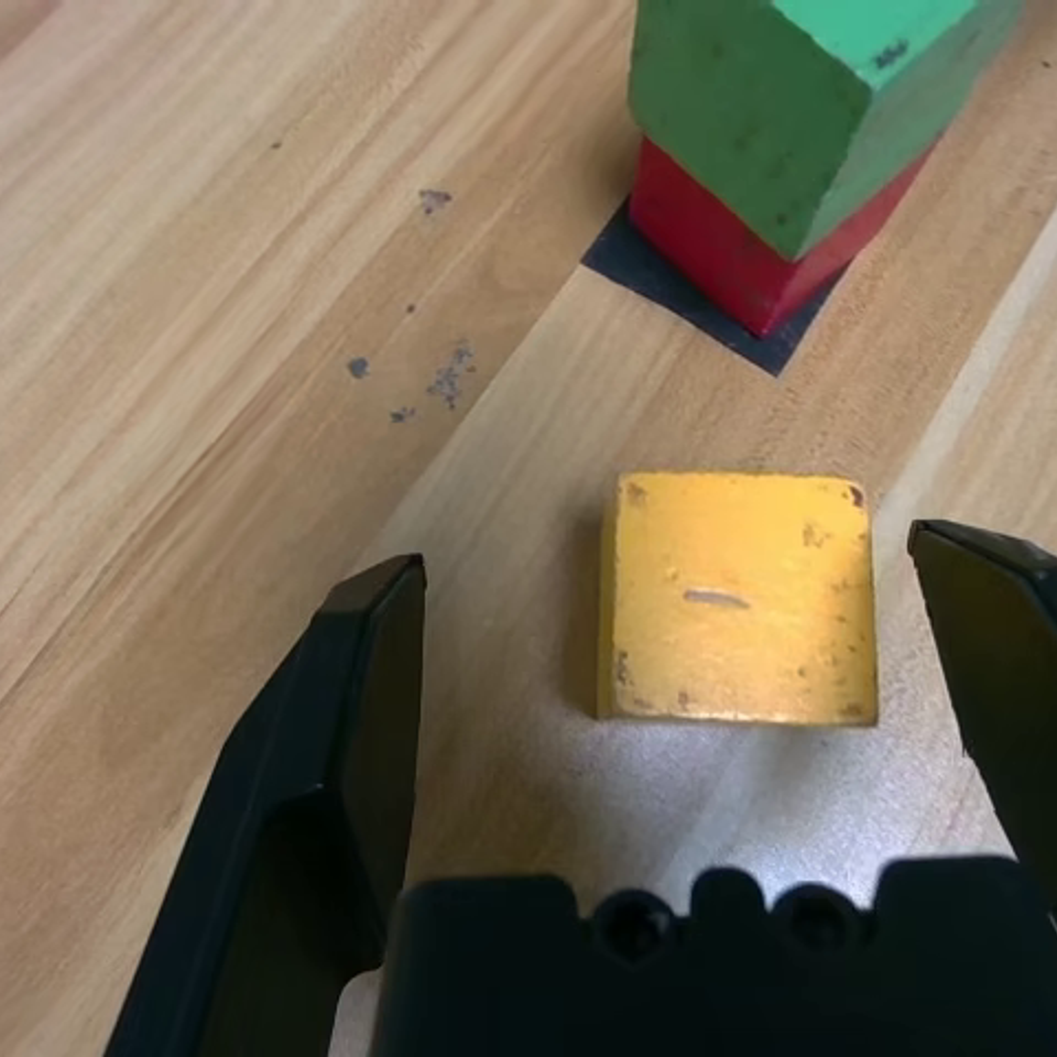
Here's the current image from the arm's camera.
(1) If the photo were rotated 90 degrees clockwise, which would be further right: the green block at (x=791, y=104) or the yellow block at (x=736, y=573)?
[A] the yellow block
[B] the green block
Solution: B
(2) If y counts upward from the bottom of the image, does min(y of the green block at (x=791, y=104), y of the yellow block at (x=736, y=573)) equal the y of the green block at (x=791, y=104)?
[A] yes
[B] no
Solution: B
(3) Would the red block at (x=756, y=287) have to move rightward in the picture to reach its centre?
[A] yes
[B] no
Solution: B
